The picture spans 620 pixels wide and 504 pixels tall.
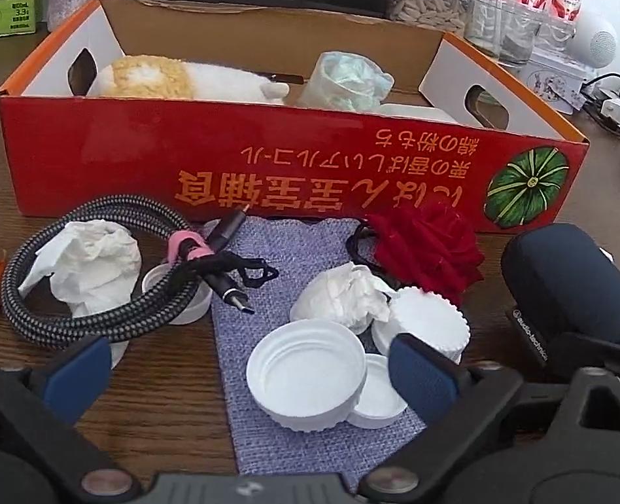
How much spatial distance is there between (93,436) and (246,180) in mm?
139

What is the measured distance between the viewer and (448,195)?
0.867ft

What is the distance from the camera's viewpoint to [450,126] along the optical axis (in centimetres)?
23.3

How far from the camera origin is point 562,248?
20.2cm

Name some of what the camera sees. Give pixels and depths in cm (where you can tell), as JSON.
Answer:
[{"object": "red cardboard box", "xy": [288, 174], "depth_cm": 23.7}, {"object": "red rose", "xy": [426, 246], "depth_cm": 20.9}, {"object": "purple cloth", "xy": [288, 252], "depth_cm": 23.4}, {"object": "braided cable", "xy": [69, 324]}]

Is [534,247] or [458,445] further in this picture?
[534,247]

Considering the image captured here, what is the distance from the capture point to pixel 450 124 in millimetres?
233

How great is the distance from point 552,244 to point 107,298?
19.3 centimetres

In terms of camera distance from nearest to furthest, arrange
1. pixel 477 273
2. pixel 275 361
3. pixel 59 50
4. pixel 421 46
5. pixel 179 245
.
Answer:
pixel 275 361
pixel 179 245
pixel 477 273
pixel 59 50
pixel 421 46

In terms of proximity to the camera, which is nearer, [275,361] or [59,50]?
[275,361]

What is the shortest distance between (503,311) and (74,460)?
0.22 m

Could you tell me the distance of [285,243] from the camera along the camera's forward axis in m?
0.24

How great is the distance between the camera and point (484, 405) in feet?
0.28

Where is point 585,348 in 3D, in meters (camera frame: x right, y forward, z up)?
(0.109, 0.169, -0.039)

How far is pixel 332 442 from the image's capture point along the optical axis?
0.17 m

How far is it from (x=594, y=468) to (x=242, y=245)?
187 millimetres

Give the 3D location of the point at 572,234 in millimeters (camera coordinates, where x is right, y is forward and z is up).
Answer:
(126, 210, 6)

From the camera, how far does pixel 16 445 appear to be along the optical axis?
2.62 inches
